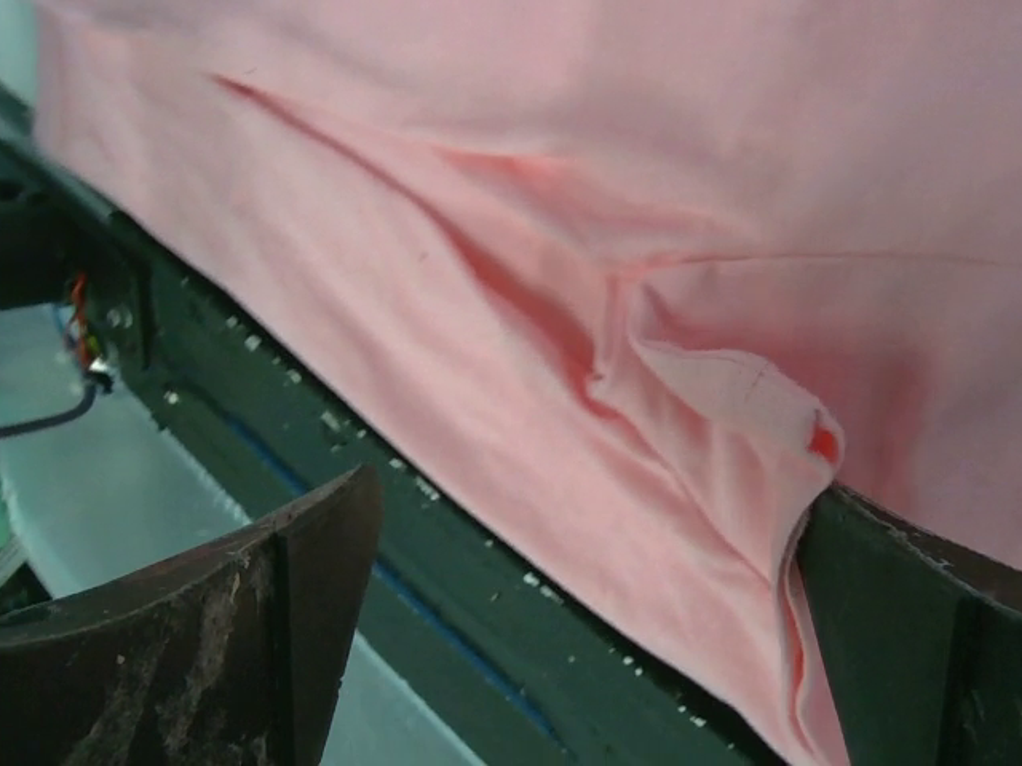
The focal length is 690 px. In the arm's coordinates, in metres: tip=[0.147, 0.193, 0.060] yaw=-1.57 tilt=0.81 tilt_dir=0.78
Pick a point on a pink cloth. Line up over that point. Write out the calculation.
Pink cloth: pixel (642, 235)
Where the gripper would land: (671, 430)
Offset right in the image: about -0.017 m
Offset up in the image: about 0.047 m
Image right, in the arm's axes = (cos(yaw), sin(yaw)) = (cos(-1.57), sin(-1.57)) = (0.001, -1.000)
Image up, in the arm's axes = (-sin(yaw), cos(yaw)) = (1.000, 0.001)
Move = offset right * image right + offset up * image up = -0.017 * (0.001, -1.000) + 0.047 * (1.000, 0.001) = (0.047, 0.017) m
Target = tip + move = (0.147, 0.193) + (0.047, 0.017) = (0.194, 0.210) m
Length of the move = sqrt(0.047^2 + 0.017^2) = 0.050 m
Lined up before the move (within 0.02 m)? 0.050 >= 0.02, so no
